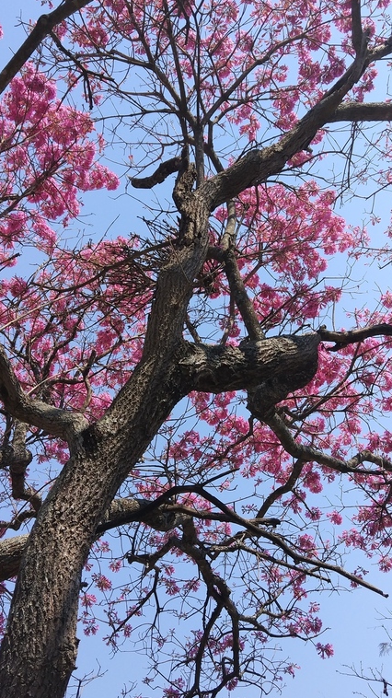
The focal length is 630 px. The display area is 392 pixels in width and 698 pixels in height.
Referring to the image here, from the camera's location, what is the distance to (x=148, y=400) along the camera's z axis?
3060mm

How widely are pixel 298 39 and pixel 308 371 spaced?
3.31 meters

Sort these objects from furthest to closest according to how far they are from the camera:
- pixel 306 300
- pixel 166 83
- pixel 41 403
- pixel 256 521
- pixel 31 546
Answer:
1. pixel 306 300
2. pixel 166 83
3. pixel 256 521
4. pixel 41 403
5. pixel 31 546

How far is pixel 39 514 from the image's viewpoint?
105 inches

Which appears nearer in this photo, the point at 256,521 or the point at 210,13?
the point at 256,521

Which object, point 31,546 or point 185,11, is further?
point 185,11

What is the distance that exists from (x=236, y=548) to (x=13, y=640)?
7.65 feet

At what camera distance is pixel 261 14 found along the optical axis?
5.85 m

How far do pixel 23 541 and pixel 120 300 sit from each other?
1.84 metres

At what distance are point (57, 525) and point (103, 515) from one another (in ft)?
0.77

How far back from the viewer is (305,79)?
246 inches

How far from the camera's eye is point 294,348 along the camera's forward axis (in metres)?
3.83

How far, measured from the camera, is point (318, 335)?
4.06 metres

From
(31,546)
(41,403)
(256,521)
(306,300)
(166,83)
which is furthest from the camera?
(306,300)

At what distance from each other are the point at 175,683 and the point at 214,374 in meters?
2.98

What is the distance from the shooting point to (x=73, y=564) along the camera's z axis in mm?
2507

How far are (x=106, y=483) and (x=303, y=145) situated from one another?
2.86m

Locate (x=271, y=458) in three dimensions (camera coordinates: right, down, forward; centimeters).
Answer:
(82, 118, 685)

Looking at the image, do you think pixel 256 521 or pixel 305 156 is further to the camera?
pixel 305 156

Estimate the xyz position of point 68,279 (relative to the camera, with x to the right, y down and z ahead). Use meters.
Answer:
(-1.21, -0.66, 5.96)

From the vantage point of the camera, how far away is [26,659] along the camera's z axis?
2.23 metres

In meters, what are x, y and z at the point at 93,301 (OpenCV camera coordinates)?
(-0.74, -0.34, 4.54)

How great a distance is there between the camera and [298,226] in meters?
6.95
